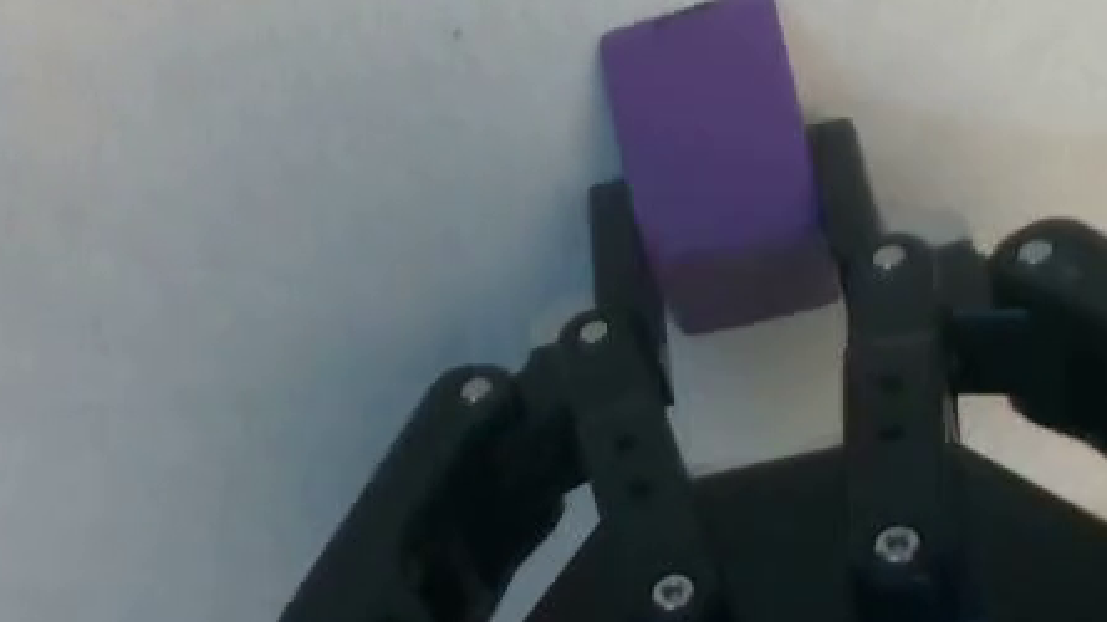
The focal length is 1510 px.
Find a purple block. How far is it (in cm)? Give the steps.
Pixel: (715, 150)
Edges: (631, 185), (806, 144)
Apparent size = sqrt((806 - 631)^2 + (185 - 144)^2) = 180 px
True size ≈ 2.7 cm
Depth = focal length * true size / apparent size = 1510 * 2.7 / 180 = 22.7 cm
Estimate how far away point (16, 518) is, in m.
0.311
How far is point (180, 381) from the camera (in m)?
0.290
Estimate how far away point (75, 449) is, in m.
0.300
